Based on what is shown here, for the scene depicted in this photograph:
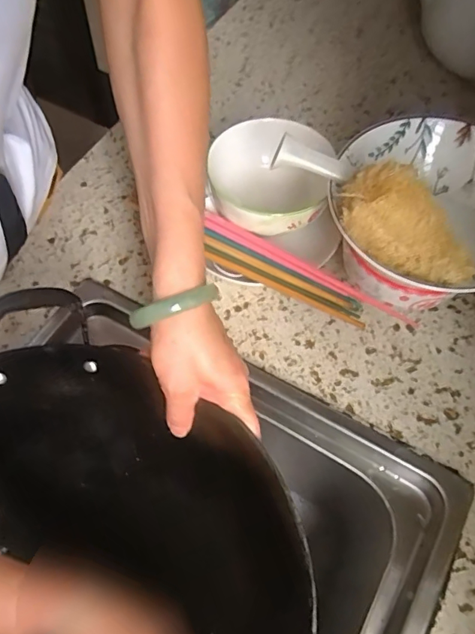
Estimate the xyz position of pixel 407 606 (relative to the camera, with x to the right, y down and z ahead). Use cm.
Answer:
(12.5, 21.5, 34.1)

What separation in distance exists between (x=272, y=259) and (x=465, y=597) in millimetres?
314

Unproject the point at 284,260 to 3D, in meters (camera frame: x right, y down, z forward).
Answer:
(0.042, -0.050, 0.451)

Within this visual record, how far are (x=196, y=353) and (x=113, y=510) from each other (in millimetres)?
189

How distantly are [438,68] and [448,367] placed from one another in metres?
0.428

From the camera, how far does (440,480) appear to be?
38.8cm

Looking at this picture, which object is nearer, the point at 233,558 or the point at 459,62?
the point at 233,558

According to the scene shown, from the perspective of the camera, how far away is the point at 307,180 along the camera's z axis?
49.6 centimetres

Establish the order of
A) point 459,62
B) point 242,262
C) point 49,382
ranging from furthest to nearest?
1. point 459,62
2. point 242,262
3. point 49,382

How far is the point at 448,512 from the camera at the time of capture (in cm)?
38.0

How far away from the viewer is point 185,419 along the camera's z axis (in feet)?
1.176

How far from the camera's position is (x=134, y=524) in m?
0.401

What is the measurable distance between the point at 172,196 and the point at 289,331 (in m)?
0.190

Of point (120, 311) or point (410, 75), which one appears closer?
point (120, 311)

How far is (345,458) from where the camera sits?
0.409 m

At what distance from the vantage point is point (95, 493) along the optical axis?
15.99 inches

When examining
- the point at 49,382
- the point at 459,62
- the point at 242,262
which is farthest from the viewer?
the point at 459,62

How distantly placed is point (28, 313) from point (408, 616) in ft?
1.348

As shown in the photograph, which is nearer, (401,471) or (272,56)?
(401,471)

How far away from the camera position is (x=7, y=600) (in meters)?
0.260

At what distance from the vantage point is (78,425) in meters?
0.390

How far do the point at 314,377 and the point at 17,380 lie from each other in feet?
0.841

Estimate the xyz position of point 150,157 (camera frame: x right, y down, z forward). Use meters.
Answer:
(-0.060, -0.106, 0.331)
